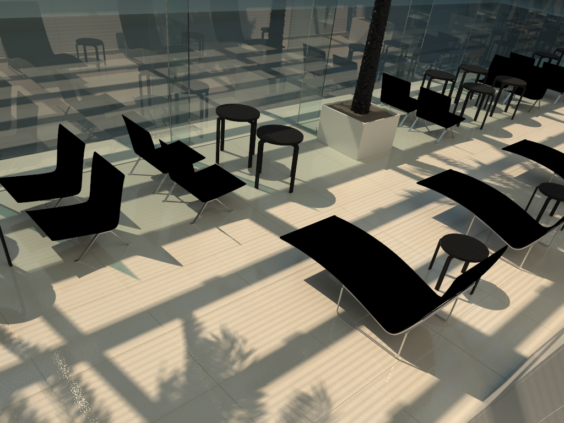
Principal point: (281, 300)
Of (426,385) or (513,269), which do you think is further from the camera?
(513,269)

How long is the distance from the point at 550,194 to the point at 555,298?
6.36 feet

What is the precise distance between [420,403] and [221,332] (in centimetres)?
200

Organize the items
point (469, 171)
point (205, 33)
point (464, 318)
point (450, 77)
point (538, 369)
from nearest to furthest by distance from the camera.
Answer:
point (538, 369)
point (464, 318)
point (205, 33)
point (469, 171)
point (450, 77)

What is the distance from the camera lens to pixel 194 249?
5778mm

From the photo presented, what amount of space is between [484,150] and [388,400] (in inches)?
281

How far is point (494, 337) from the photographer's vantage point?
5160mm

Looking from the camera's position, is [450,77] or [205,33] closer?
[205,33]

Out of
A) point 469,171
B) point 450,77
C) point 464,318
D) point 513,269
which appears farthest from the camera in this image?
point 450,77

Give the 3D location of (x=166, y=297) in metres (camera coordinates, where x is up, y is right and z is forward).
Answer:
(0.04, -1.22, 5.06)

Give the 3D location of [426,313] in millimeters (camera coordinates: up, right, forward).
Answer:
(-113, 1275, 4250)

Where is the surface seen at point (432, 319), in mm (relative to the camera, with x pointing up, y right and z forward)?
(-207, 1654, 5274)

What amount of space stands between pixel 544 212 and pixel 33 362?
24.5 ft

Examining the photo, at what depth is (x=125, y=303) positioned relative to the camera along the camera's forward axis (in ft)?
16.1

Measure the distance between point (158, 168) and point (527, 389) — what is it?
5.31 meters

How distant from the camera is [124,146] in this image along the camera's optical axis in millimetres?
7151

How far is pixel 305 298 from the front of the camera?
5310 millimetres

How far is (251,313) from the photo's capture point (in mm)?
5015

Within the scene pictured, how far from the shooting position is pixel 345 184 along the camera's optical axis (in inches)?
300

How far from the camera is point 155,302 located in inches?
196

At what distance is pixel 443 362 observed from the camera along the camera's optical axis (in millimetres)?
4777

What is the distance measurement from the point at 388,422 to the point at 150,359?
2.19 m

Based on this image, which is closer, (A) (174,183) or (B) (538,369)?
(B) (538,369)
